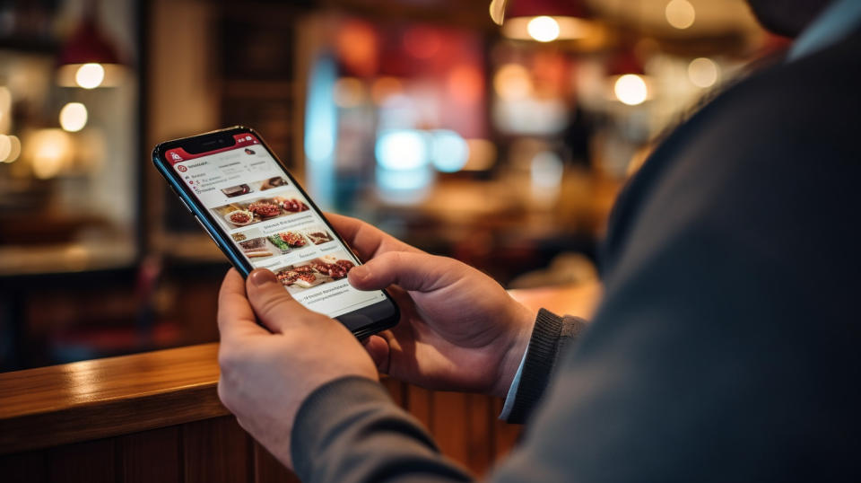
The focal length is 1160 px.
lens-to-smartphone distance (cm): 65
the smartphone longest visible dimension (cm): 16
